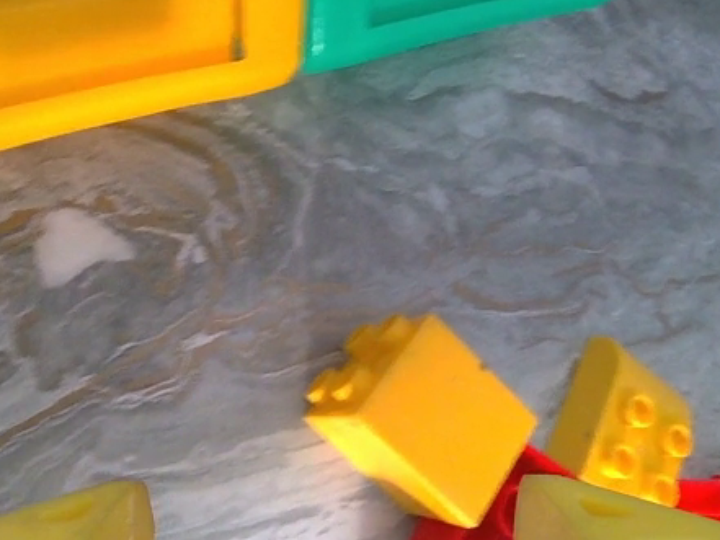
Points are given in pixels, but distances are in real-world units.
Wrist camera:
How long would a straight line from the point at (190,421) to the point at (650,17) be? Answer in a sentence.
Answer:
The point at (190,421) and the point at (650,17) are 23.8 centimeters apart.
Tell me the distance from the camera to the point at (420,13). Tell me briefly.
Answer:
The point at (420,13) sits 16.4 centimeters from the camera.
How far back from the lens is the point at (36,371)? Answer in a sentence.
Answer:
The distance between the lens and the point at (36,371) is 14.0 centimeters.
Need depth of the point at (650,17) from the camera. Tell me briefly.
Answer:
The depth of the point at (650,17) is 26.4 centimeters.
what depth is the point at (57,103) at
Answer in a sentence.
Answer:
The photo places the point at (57,103) at a depth of 12.1 centimeters.
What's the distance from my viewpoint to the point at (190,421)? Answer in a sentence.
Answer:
Relative to the camera, the point at (190,421) sits at a depth of 15.2 centimeters.
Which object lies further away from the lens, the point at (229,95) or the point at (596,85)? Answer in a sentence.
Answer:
Out of the point at (229,95) and the point at (596,85), the one further from the camera is the point at (596,85).
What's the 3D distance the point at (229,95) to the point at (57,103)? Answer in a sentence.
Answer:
The point at (229,95) and the point at (57,103) are 3.8 centimeters apart.
